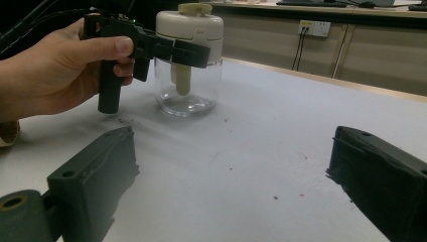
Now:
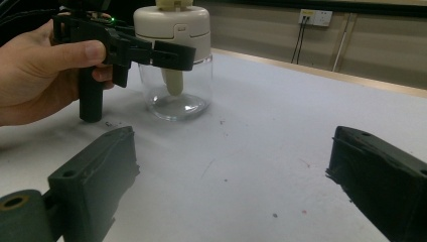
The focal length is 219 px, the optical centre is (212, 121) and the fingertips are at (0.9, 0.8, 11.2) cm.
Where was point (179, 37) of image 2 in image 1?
[197, 39]
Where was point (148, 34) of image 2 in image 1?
[170, 34]
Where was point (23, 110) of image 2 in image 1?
[55, 99]
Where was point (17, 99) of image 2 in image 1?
[50, 88]
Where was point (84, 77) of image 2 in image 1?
[105, 72]
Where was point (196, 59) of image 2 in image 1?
[209, 60]
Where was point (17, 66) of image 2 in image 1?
[53, 57]
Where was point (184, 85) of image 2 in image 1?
[191, 87]
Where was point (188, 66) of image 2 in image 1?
[203, 63]
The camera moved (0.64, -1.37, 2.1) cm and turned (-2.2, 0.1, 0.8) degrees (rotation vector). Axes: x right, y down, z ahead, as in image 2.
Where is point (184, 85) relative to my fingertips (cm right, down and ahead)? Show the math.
Match in image 1: (191, 87)
Lens distortion: small
Corrected for the turn = (191, 87) rotated by (2.2, -0.1, -0.8) degrees = (190, 79)
Shift in x = 190 − 184 = 6 px, too small to triangulate
Depth ≈ 23.6 cm
Right of the camera = (x − centre x) × depth ÷ focal length = (184 − 212) × 23.6 ÷ 219 = -3.0 cm
Down from the camera = (y − centre y) × depth ÷ focal length = (85 − 121) × 23.6 ÷ 219 = -3.9 cm
Offset = (right, down, depth) − fingertips = (-3.0, -3.9, 23.6) − (0.9, 0.8, 11.2) = (-3.9, -4.7, 12.4) cm
Between the fingers? no
